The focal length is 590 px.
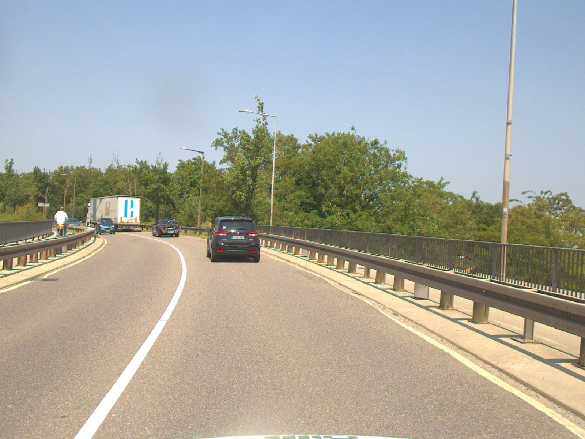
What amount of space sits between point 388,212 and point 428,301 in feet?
105

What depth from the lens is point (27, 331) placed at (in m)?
7.82

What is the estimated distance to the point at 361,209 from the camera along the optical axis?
42625 millimetres

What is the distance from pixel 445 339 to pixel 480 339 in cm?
43

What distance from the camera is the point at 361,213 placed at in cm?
4258

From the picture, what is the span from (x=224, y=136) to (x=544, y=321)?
164 feet

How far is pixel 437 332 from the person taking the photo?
8135 millimetres

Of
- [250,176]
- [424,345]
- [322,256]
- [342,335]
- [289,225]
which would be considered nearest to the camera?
[424,345]

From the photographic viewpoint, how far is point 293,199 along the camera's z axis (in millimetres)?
42625

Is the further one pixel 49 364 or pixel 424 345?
pixel 424 345

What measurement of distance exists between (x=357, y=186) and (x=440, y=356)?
1449 inches

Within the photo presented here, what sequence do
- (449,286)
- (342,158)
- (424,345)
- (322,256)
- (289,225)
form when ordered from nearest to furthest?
(424,345) → (449,286) → (322,256) → (289,225) → (342,158)

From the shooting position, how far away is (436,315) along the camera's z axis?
9.20 m

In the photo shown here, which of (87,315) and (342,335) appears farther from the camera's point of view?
(87,315)

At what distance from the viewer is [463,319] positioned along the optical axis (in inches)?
348

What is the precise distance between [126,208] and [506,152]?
187ft

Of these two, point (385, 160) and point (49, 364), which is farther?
point (385, 160)

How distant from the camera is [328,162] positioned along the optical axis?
4261 centimetres

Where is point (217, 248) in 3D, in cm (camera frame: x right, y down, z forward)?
(-258, 97, 2019)

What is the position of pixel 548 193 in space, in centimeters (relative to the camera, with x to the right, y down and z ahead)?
(2221, -213, 5177)

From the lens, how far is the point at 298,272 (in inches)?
677

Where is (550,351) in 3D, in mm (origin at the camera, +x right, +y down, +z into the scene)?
(2884, 1407, 6673)

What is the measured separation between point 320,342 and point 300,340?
0.30m
